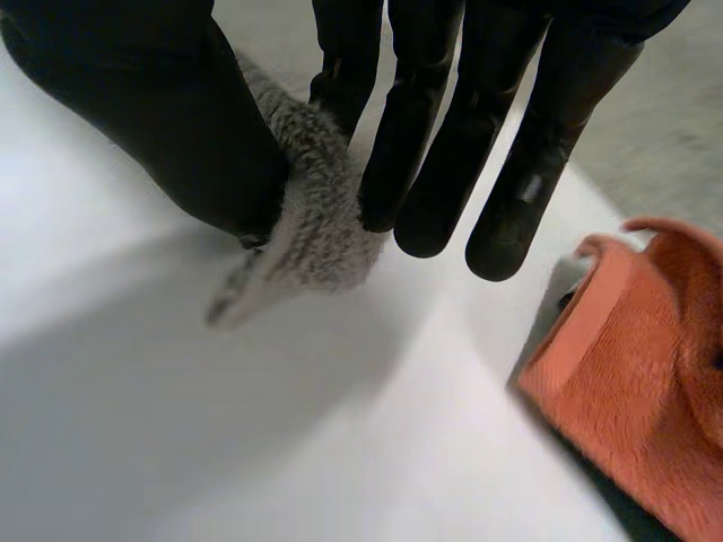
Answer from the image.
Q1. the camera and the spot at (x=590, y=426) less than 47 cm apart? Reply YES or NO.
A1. YES

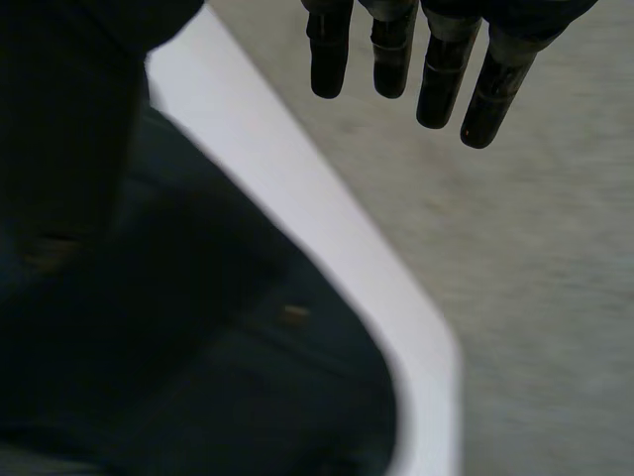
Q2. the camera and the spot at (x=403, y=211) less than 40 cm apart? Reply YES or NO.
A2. NO

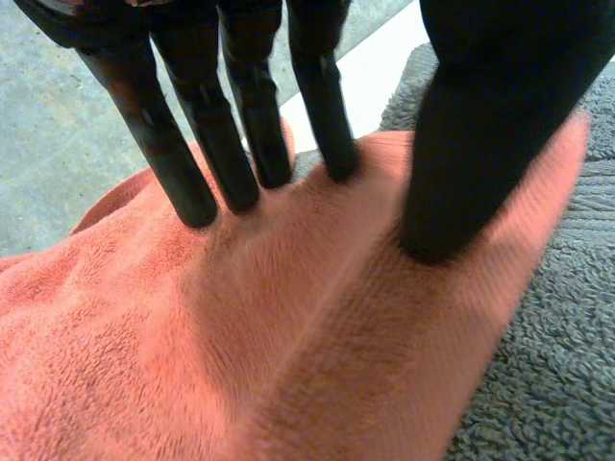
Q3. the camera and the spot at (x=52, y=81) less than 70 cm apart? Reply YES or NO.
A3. YES

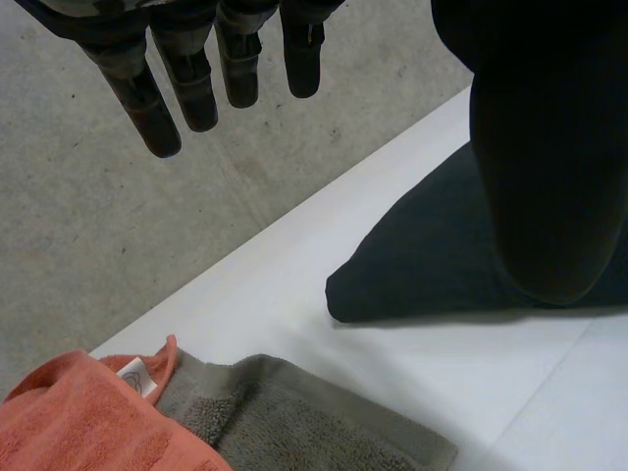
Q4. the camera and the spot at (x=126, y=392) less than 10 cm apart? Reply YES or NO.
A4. NO

